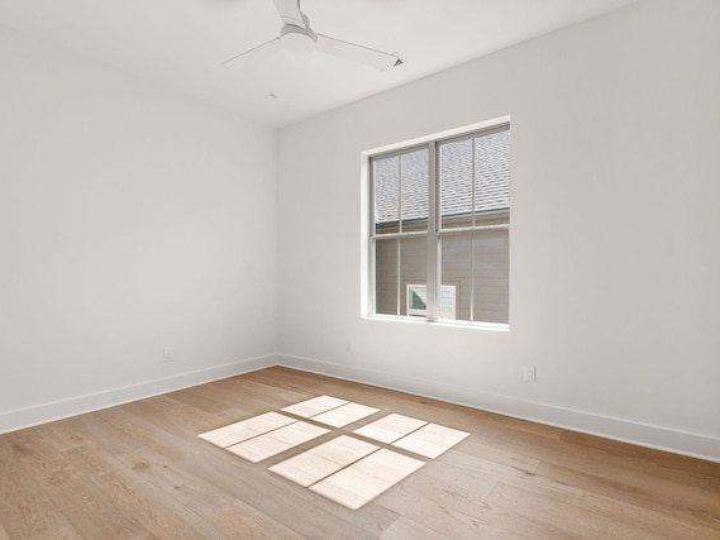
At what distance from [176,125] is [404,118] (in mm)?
2276

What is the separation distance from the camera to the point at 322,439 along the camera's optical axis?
111 inches

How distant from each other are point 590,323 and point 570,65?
6.15 feet

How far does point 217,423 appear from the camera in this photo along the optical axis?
10.3 feet

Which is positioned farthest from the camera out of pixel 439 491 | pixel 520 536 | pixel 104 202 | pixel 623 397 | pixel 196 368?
pixel 196 368

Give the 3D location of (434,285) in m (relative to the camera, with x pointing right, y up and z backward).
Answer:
(0.72, -0.15, -3.80)

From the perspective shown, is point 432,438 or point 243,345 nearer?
point 432,438

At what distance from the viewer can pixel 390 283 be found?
168 inches

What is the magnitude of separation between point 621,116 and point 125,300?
4236 mm

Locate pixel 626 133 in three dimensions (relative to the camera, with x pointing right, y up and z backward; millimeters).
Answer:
(1791, 916, -2611)

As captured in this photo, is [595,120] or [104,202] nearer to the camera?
[595,120]

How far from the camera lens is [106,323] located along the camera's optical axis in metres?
3.58

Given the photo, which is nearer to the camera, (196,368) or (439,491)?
(439,491)

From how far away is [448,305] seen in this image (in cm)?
379

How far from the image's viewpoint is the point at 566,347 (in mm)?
2878

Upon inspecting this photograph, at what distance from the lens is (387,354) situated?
3974 millimetres

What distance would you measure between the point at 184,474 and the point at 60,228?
228 cm

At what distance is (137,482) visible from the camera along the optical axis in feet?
7.47

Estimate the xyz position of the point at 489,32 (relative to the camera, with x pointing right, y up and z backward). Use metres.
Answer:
(0.96, 1.77, -2.94)

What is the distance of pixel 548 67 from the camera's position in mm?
2949

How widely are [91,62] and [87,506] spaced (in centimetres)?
341

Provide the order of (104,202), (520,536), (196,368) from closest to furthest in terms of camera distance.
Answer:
(520,536) < (104,202) < (196,368)

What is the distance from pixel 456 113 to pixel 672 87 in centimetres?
154
